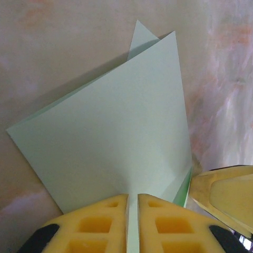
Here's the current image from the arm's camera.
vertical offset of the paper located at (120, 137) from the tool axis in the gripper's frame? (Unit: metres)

The up/down move of the end effector in its own frame that lines it up with the paper located at (120, 137) is 0.023 m up.

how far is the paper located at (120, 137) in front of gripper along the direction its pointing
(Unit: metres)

Projected onto the approach axis, the distance from the fingertips to the paper located at (120, 137) comes to 0.010 m.

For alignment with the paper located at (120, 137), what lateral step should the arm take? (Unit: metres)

The arm's lateral step to align the jaws with the paper located at (120, 137) is 0.006 m left.

